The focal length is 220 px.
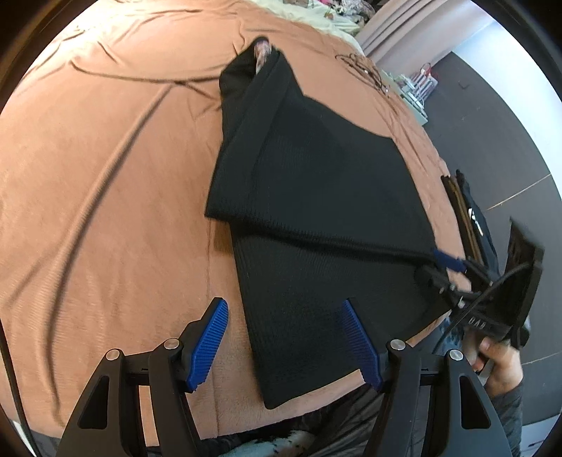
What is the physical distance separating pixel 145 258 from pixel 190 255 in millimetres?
30

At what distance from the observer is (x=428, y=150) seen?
0.55m

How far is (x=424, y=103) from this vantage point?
4.013 feet

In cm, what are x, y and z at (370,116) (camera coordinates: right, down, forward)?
(19.2, -27.5, 38.2)

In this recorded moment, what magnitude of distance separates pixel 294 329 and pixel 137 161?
6.50 inches

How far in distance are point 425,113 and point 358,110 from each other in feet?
5.14

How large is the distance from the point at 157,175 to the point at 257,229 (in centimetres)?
8.6

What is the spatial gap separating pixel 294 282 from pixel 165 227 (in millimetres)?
92

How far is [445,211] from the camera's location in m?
0.41

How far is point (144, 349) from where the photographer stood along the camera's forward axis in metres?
0.10

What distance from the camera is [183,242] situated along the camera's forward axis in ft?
0.43

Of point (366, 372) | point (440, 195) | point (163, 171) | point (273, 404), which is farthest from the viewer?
point (440, 195)

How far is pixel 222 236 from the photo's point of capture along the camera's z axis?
0.473 ft

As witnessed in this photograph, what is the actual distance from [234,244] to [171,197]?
0.06m

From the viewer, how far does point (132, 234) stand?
114mm

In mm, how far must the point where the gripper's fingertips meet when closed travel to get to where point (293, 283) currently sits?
15

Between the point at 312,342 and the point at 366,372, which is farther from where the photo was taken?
the point at 312,342

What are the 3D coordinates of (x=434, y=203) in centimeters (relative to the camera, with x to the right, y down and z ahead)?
(32.7, -8.6, 37.4)

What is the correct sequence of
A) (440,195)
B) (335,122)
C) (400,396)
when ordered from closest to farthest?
(400,396) < (335,122) < (440,195)

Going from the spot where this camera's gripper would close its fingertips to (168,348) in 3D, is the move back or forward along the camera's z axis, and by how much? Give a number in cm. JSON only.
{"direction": "back", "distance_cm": 6.1}

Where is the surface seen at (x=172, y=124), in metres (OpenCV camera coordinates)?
(-0.097, -0.106, 0.154)

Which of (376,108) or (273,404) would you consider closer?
(273,404)

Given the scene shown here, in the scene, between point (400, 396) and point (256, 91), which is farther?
point (256, 91)

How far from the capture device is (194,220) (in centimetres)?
13.8

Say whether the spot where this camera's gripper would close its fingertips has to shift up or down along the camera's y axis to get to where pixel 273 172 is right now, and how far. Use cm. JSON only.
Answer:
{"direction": "up", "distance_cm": 8.6}

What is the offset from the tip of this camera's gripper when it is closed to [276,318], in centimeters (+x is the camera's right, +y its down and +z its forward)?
(-0.3, 1.1, -0.3)

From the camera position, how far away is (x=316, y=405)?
131 mm
